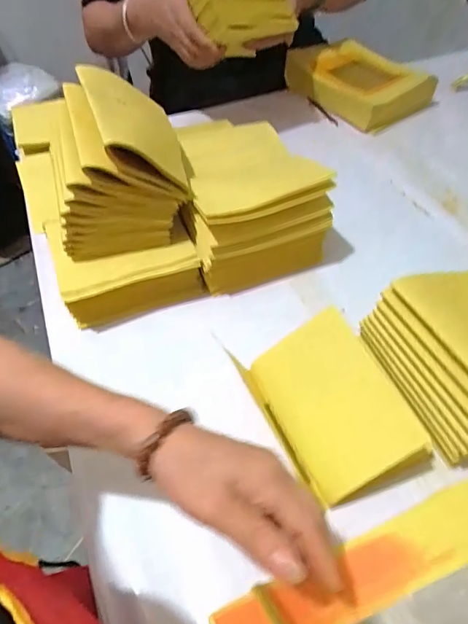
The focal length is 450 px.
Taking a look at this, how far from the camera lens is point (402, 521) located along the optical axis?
34.3 cm

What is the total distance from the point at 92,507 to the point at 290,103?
0.796 m

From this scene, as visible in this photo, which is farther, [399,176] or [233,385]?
[399,176]

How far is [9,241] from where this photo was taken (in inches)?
72.00

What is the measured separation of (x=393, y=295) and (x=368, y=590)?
259 mm

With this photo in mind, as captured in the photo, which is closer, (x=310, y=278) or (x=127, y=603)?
(x=127, y=603)

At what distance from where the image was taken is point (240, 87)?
1.094 metres

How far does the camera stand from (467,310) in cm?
45.9

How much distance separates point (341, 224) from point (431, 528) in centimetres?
46.1

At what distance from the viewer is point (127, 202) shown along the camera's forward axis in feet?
1.513

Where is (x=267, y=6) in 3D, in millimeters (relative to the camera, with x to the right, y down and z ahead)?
(46, -425, 621)

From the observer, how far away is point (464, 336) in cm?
46.6

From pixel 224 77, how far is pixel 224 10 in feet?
1.591

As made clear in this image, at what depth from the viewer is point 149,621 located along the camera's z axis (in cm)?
35.8

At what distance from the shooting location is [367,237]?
0.688 metres

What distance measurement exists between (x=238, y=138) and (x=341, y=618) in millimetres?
557

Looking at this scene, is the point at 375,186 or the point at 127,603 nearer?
the point at 127,603

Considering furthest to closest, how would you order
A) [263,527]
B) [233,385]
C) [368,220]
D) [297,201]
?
[368,220] > [233,385] > [297,201] > [263,527]

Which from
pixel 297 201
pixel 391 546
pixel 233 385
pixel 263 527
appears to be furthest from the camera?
pixel 233 385

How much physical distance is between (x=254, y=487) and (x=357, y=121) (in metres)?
0.716

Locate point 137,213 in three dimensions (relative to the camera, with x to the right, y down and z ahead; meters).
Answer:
(-0.103, -0.106, 0.476)

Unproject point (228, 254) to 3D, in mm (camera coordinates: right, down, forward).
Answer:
(-6, -66, 509)

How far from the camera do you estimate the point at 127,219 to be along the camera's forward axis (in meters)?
0.479
